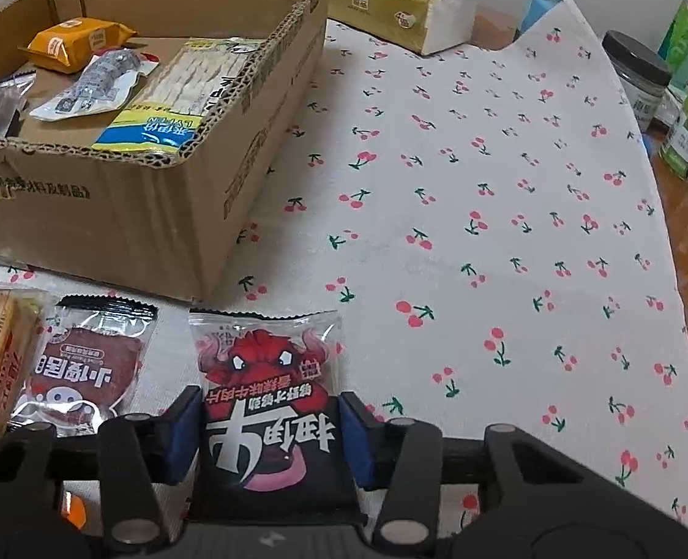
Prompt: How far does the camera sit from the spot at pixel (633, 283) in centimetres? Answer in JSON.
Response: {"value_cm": 23.1}

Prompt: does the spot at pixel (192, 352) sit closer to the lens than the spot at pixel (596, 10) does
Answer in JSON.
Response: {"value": true}

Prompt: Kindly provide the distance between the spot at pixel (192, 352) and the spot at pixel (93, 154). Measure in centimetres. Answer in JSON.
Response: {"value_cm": 8.7}

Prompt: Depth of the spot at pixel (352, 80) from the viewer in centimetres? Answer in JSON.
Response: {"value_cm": 31.4}

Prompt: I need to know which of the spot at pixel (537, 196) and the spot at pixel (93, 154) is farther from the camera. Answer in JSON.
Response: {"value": "spot at pixel (537, 196)"}

